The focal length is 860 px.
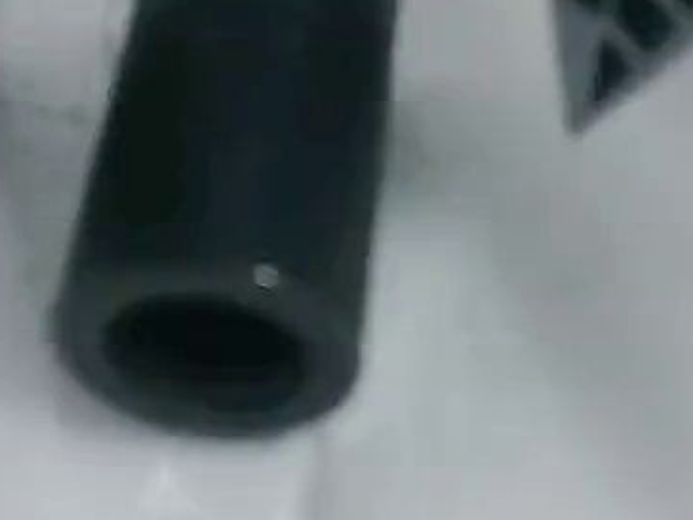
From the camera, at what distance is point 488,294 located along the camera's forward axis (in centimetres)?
10.1

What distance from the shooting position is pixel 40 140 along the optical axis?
0.325 ft

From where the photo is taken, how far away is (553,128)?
10.7 cm

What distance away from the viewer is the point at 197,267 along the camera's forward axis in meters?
0.07

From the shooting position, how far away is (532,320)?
0.332ft

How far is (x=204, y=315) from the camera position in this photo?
3.59 inches

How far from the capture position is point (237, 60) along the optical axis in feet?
0.25

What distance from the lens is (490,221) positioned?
0.10 meters

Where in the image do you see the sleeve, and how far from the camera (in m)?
(238, 170), 0.073 m
